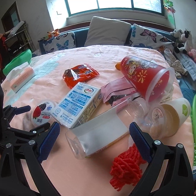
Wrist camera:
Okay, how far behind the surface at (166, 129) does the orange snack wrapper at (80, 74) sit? 16.9 cm
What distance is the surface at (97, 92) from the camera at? 19.5 cm
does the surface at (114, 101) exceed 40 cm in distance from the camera nope
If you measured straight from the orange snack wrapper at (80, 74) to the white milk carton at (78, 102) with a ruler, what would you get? 13.3 cm
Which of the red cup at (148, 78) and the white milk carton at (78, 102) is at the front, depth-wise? the red cup
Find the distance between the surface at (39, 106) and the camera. 22.4 cm
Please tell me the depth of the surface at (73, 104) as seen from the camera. 18.2 cm
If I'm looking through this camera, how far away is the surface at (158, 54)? 36.4 cm
